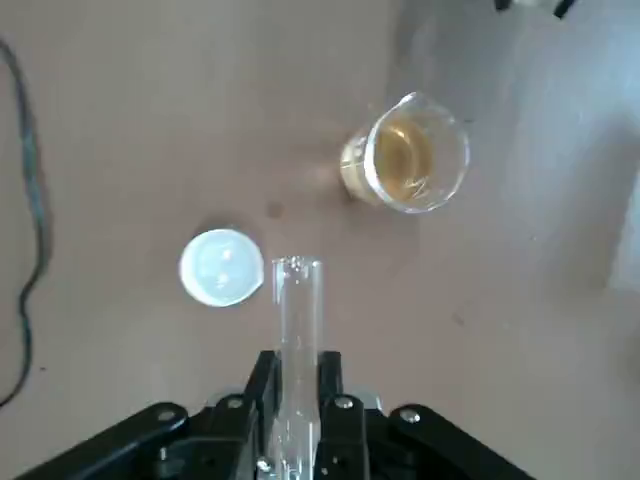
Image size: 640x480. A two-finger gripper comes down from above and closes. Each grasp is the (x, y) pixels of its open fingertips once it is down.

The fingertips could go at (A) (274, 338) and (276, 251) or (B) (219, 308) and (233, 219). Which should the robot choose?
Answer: B

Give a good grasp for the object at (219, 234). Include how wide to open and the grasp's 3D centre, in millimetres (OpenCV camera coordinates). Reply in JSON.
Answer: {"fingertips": [[171, 256], [273, 271]], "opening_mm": 90, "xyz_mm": [-87, 17, 346]}

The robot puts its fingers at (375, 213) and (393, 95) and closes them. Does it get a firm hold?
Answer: Yes

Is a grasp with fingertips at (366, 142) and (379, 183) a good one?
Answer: No

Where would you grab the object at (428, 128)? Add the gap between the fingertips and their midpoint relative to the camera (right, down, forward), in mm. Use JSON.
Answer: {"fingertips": [[368, 112], [381, 209]], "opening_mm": 90, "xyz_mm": [50, -78, 363]}

